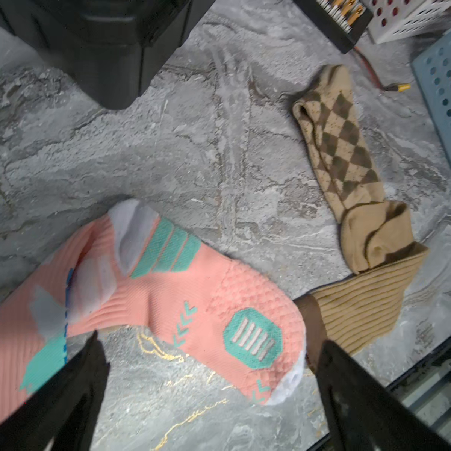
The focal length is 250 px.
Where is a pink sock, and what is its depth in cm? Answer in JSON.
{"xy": [139, 273], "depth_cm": 20.0}
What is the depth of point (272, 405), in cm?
23.0
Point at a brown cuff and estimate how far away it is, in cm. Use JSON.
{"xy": [307, 304], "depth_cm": 25.1}
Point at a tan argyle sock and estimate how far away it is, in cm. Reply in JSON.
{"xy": [342, 165], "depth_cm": 28.8}
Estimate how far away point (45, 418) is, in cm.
6.3
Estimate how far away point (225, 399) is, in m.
0.22
